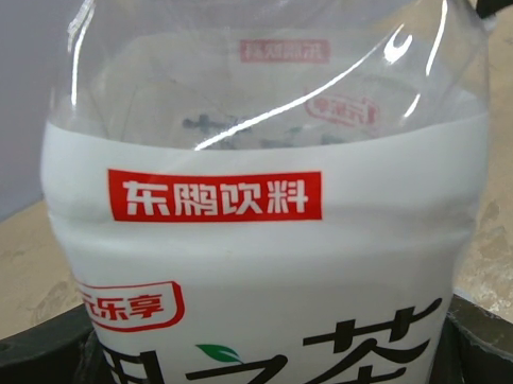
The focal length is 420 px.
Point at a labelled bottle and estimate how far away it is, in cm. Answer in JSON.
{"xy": [270, 256], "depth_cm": 5.5}
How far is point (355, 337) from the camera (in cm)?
6.4
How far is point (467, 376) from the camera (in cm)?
7.3
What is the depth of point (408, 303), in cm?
6.2
